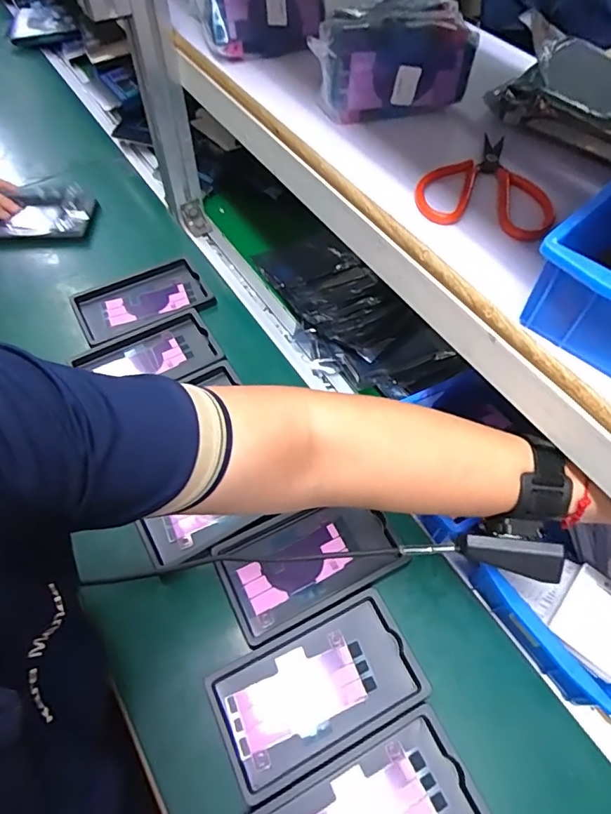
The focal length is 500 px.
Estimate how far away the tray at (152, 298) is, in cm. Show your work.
Edge pixels: (80, 324), (200, 280)
Actual span across the line of sight ≈ 16.3 cm
Span in the image = √((200 - 80)² + (324 - 280)²) = 128 px
Depth = focal length · actual span / span in the image = 500 · 16.3 / 128 = 63.7 cm
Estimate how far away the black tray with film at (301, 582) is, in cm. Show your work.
Edge pixels: (229, 600), (382, 516)
Actual span across the line of sight ≈ 15.9 cm
Span in the image = √((382 - 229)² + (600 - 516)²) = 175 px
Depth = focal length · actual span / span in the image = 500 · 15.9 / 175 = 45.4 cm
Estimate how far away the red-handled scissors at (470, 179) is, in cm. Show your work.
Edge pixels: (484, 134), (554, 224)
Actual span across the line of sight ≈ 9.1 cm
Span in the image = √((554 - 484)² + (224 - 134)²) = 114 px
Depth = focal length · actual span / span in the image = 500 · 9.1 / 114 = 39.9 cm
